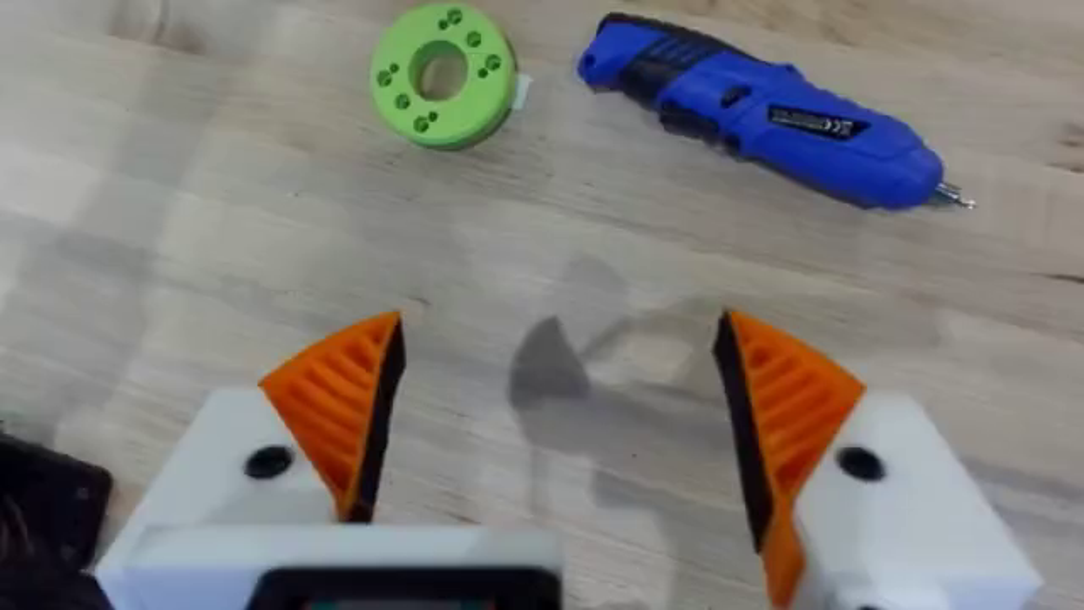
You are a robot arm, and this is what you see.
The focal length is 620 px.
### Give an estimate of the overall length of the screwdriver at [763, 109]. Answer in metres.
Around 0.225 m long.

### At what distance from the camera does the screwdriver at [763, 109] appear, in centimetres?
It's roughly 32.3 cm from the lens.

